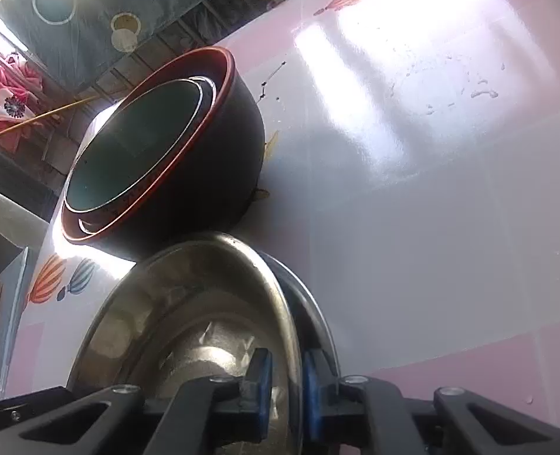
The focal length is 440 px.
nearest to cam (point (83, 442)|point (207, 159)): point (83, 442)
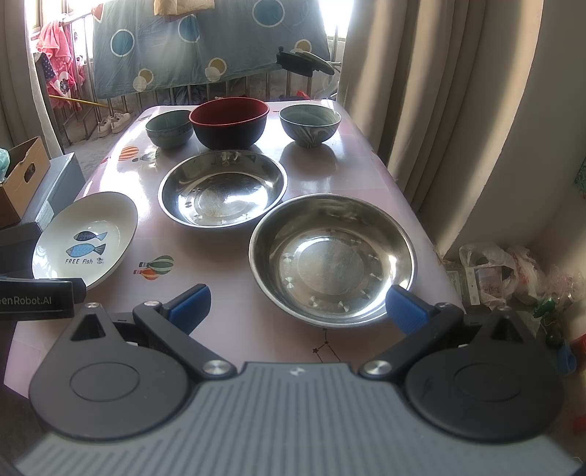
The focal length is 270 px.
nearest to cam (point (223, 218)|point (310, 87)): point (223, 218)
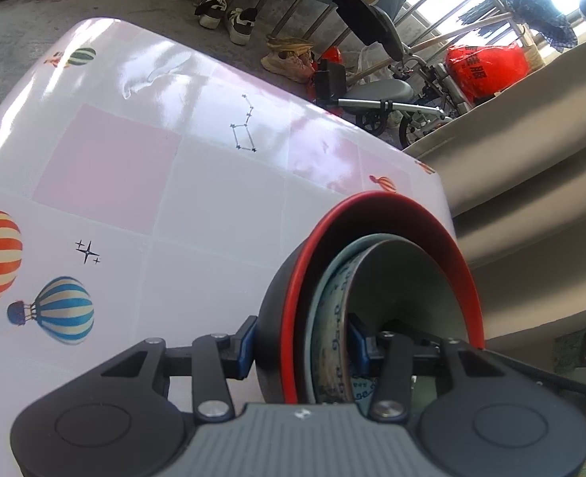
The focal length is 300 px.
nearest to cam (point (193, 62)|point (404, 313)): point (404, 313)
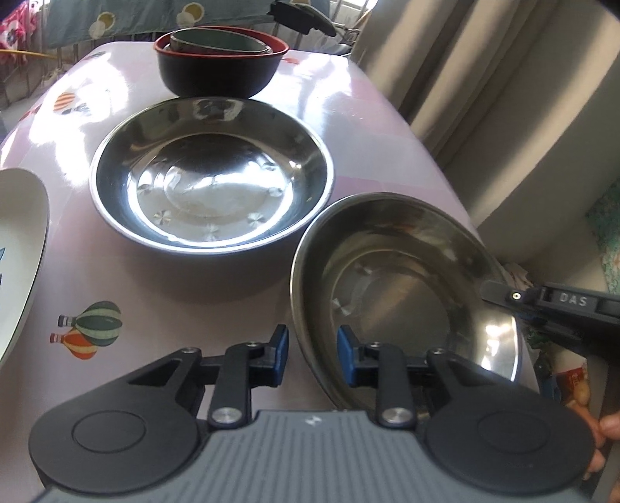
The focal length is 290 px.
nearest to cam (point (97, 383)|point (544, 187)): point (97, 383)
